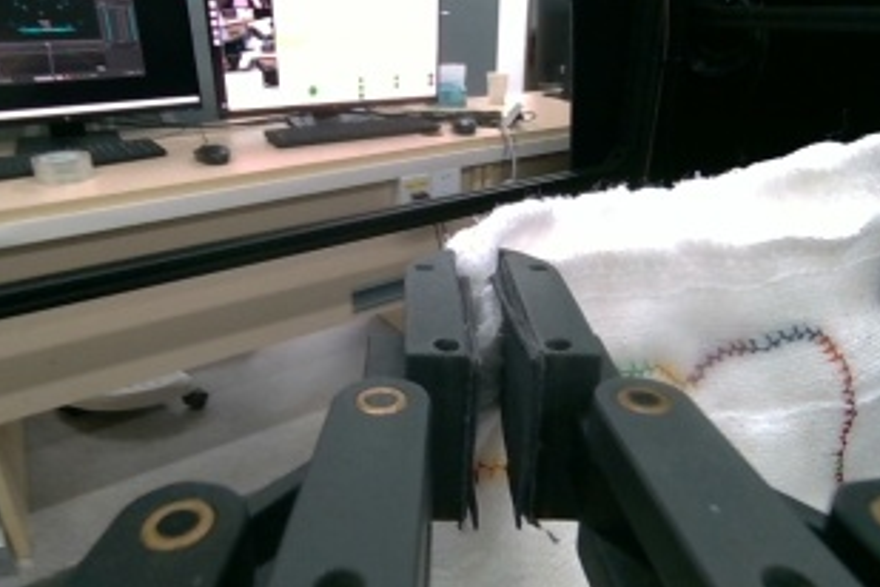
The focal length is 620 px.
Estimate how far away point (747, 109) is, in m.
1.291
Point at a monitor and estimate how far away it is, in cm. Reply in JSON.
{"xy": [323, 29], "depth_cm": 156.3}
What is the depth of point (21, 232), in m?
1.045
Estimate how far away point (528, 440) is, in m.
0.080
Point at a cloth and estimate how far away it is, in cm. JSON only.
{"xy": [724, 269], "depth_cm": 12.1}
